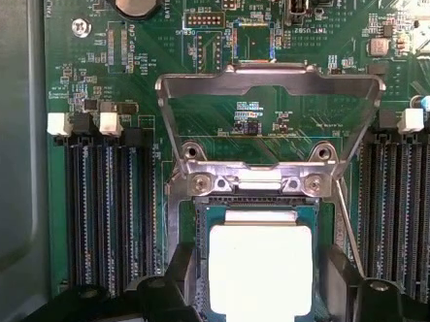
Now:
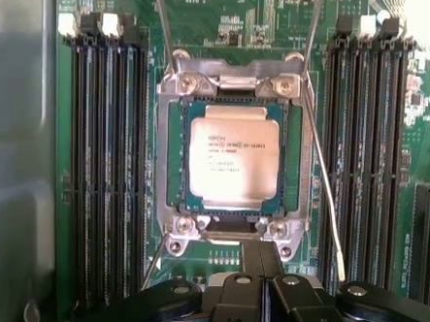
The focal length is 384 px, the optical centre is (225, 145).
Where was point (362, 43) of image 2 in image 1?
[406, 137]
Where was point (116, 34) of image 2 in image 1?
[116, 133]
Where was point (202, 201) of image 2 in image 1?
[225, 318]
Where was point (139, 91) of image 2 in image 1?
[144, 193]
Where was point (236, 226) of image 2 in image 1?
out of view
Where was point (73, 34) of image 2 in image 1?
[65, 134]
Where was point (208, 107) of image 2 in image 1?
[227, 212]
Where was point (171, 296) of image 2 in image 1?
on the gripper
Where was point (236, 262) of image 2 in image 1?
out of view
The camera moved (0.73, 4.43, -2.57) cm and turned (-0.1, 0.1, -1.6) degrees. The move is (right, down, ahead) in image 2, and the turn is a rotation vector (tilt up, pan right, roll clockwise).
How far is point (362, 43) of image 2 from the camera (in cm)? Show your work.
Same point in image 1: (406, 137)
Lens distortion: small
With the camera's turn undone = (406, 137) rotated by (0.1, -0.1, 1.6) degrees = (405, 141)
Parallax in y = 141 − 43 = 98 px
Pixels from centre = 141 − 145 = -4 px
Depth = (focal length × move down − pixels from centre × move ahead) ÷ parallax = (384 × 4.43 − (-4) × (-2.57)) ÷ 98 = (1701.12 − 10.28) ÷ 98 = 1690.84 ÷ 98 = 17.3 cm
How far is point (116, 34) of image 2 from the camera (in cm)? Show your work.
Same point in image 1: (116, 133)
Lens distortion: small
With the camera's turn undone = (116, 133) rotated by (0.1, -0.1, 1.6) degrees = (116, 129)
Parallax in y = 129 − 34 = 95 px
Pixels from centre = 129 − 145 = -16 px
Depth = (focal length × move down − pixels from centre × move ahead) ÷ parallax = (384 × 4.43 − (-16) × (-2.57)) ÷ 95 = (1701.12 − 41.12) ÷ 95 = 1660 ÷ 95 = 17.5 cm
